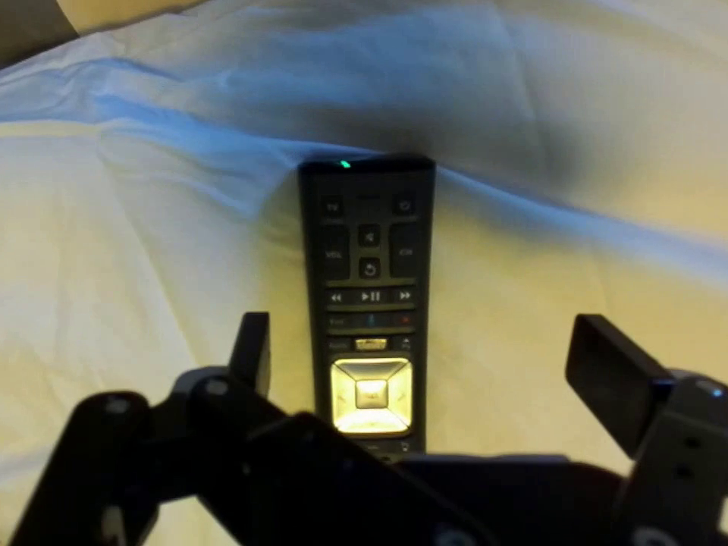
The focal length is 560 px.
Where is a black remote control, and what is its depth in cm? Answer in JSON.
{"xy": [365, 198], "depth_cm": 19.2}
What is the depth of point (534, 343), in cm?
22.1
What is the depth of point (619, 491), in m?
0.078
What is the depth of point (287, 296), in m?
0.229
